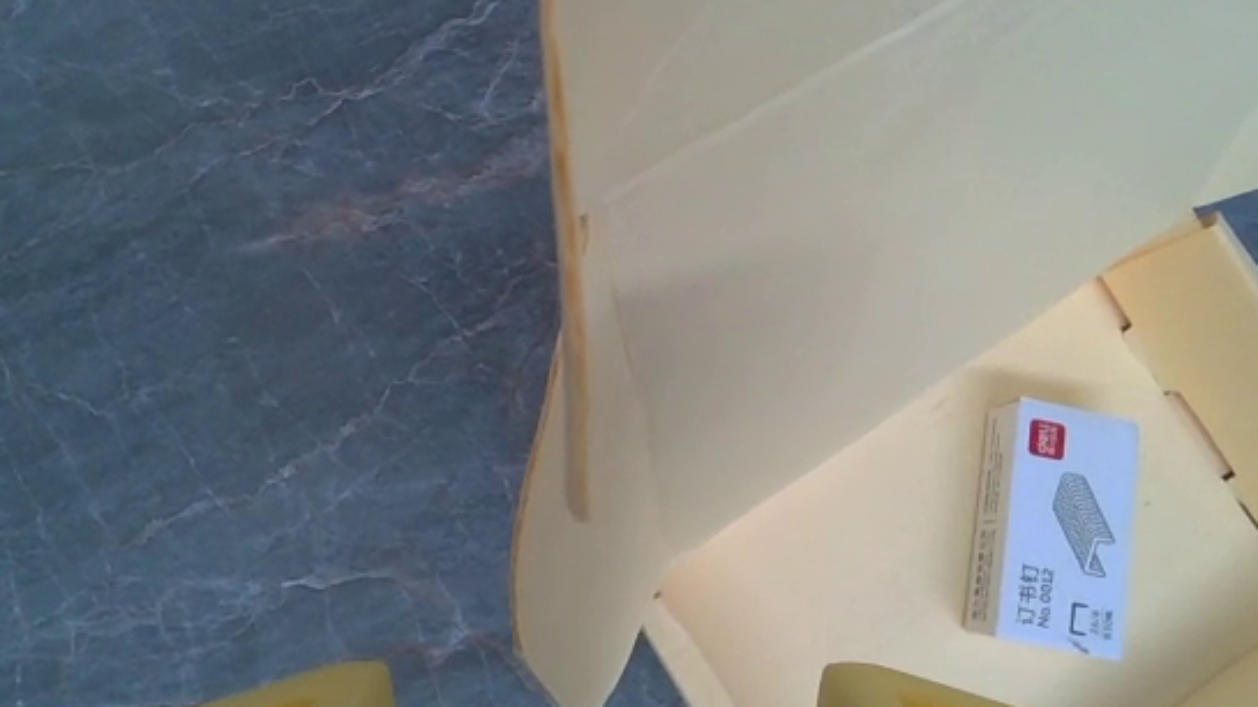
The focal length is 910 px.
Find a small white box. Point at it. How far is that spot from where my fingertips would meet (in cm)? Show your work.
Where the fingertips would meet: pixel (605, 705), depth ~ 9.4 cm
Small white box: pixel (1058, 484), depth ~ 20.9 cm
Ahead = object depth - fingertip depth = 20.9 - 9.4 = 11.5 cm
Right of the fingertips ~ 10.6 cm
Down from the fingertips ~ -0.8 cm
Straight-line distance = sqrt(ahead**2 + right**2 + down**2) = sqrt(11.5**2 + 10.6**2 + (-0.8)**2) = 15.7 cm
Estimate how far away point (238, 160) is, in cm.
21.8
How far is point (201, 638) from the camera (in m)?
0.20
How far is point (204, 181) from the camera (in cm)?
21.6
